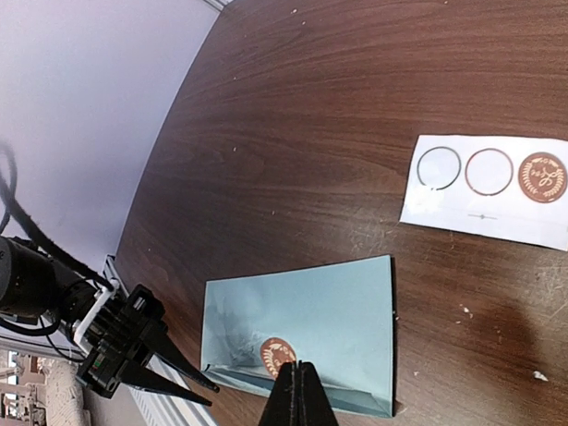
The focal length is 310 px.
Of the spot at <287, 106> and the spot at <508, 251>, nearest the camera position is the spot at <508, 251>.
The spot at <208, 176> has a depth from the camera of 41.9 cm.
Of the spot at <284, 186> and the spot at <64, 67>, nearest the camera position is the spot at <284, 186>.
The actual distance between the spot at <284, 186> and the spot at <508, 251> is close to 20.6 cm.
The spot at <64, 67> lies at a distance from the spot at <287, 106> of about 57.0 cm.
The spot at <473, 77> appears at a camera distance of 18.9 cm.
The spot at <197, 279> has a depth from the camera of 36.5 cm.
